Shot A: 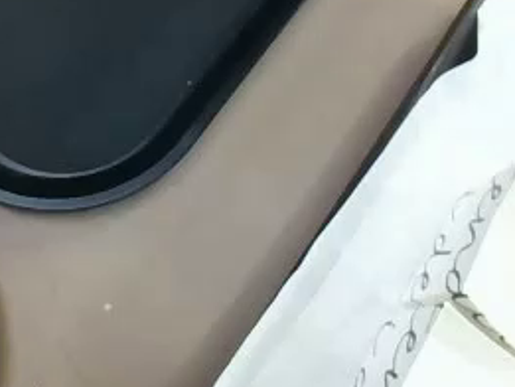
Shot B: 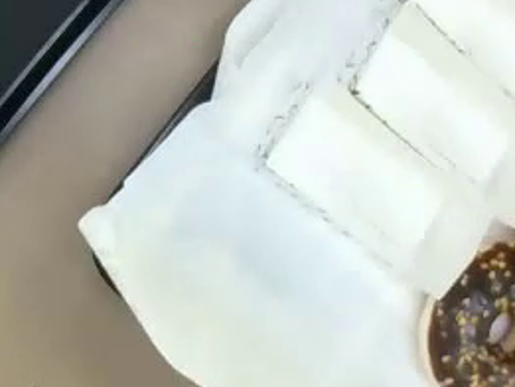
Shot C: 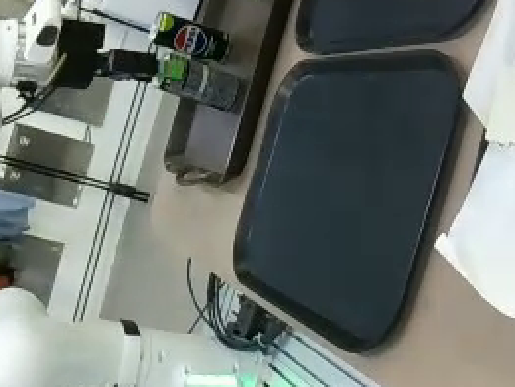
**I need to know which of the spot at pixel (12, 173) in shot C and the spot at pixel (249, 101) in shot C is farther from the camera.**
spot at pixel (12, 173) in shot C

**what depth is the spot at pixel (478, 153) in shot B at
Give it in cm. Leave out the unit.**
33.2

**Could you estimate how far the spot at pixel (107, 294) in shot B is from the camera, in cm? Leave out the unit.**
35.9

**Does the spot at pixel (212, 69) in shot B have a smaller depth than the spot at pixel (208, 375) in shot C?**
yes

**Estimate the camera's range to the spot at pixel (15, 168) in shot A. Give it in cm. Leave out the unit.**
24.8

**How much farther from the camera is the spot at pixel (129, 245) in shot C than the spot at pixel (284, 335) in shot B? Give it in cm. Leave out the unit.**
402.7

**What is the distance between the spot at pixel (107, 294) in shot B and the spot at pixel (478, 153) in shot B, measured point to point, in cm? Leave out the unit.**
19.9

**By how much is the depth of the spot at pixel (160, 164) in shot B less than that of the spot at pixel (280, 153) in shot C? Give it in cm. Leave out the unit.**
49.4

